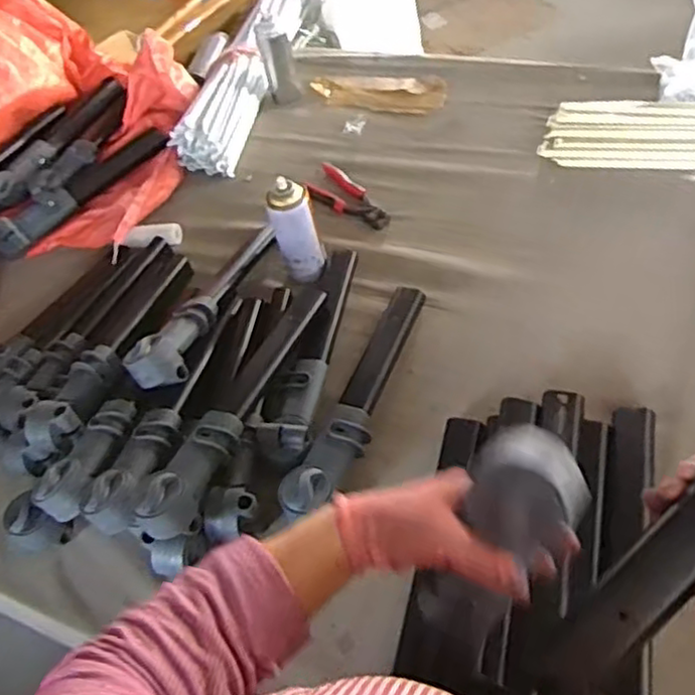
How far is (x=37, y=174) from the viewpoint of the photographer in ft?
4.380

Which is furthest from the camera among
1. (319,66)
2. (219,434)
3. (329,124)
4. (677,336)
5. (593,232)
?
(319,66)

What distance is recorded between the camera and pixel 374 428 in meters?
0.893

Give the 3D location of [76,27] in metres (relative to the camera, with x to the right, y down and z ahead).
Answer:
(-0.605, -0.713, 1.535)

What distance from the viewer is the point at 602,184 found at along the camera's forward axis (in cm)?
113.7

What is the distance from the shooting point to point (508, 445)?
18.04 inches

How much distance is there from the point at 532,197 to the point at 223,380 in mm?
603

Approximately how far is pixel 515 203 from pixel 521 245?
0.326 ft

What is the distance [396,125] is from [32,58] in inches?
29.56

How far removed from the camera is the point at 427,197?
3.922 ft

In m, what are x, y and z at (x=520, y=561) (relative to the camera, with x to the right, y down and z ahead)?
(0.112, 0.139, 0.447)

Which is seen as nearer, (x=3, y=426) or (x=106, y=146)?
(x=3, y=426)

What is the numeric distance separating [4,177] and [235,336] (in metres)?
0.690

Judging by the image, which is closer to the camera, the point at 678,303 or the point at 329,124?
the point at 678,303

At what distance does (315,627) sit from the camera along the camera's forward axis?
73.7 cm

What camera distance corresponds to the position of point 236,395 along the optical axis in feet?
2.956

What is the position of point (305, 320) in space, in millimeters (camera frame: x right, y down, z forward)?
(-59, -38, 973)

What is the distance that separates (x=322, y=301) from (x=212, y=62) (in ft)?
2.495

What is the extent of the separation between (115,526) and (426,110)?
3.143 ft

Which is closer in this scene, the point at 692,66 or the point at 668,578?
the point at 668,578

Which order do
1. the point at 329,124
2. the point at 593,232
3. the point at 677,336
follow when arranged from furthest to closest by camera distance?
1. the point at 329,124
2. the point at 593,232
3. the point at 677,336

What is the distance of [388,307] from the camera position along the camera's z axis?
3.301ft

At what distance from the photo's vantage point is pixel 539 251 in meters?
1.075
